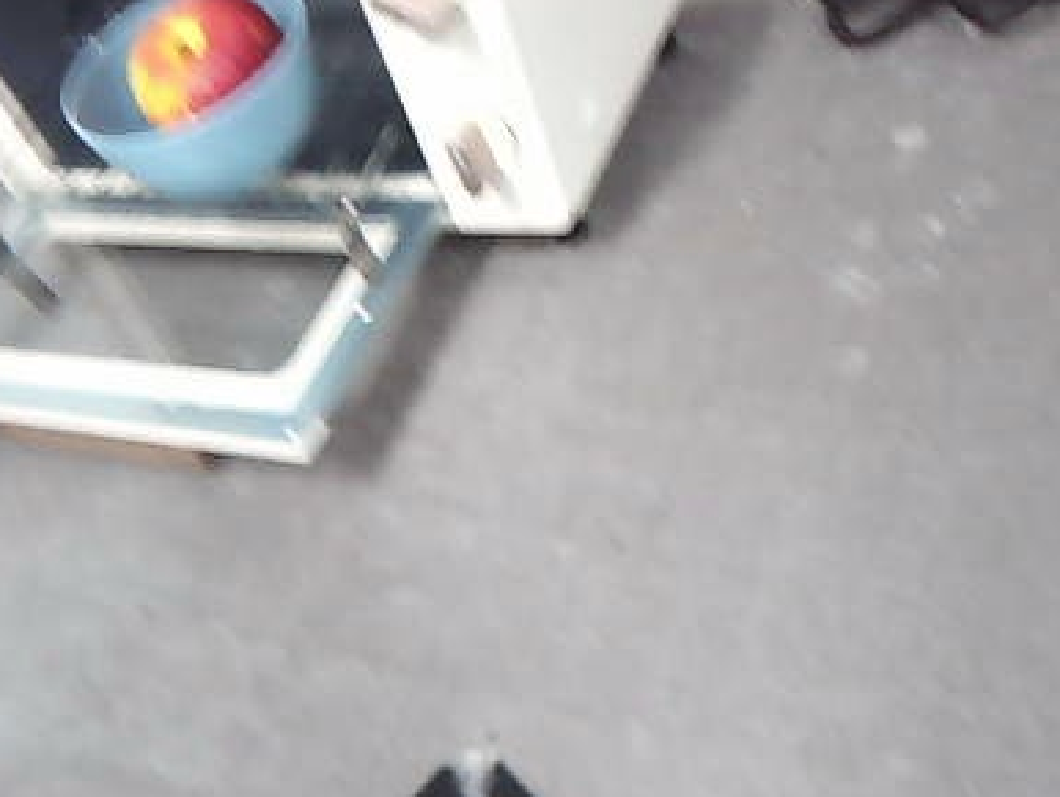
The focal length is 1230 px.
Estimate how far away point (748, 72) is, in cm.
65.5
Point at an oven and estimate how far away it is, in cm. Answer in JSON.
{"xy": [539, 15], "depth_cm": 52.6}
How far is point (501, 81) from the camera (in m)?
0.527
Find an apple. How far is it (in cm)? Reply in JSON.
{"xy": [204, 53], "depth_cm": 54.5}
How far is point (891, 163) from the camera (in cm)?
58.5
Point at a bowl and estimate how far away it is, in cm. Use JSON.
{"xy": [188, 127], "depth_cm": 52.8}
